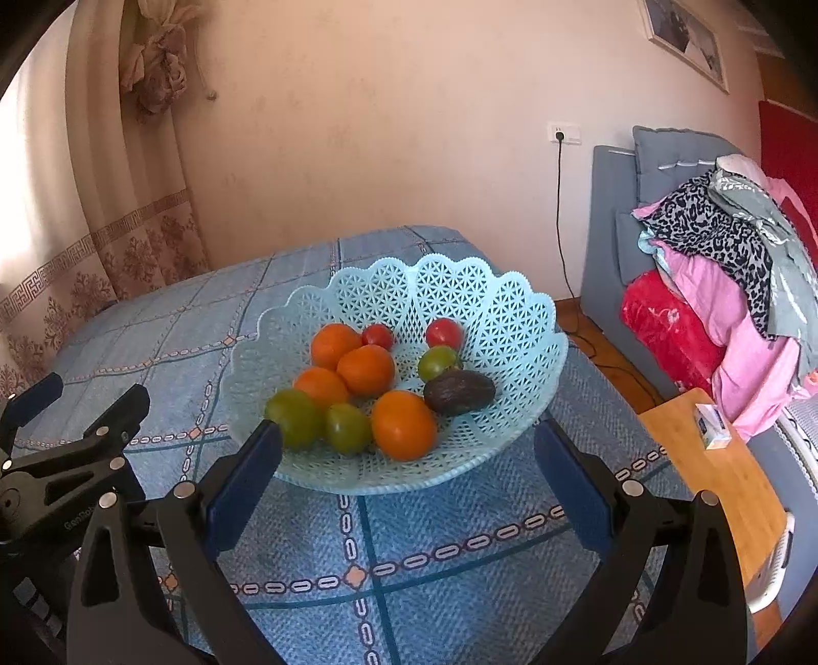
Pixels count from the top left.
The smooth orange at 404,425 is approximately 3.4 cm in width.
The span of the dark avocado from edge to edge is 2.7 cm.
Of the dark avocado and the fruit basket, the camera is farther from the fruit basket.
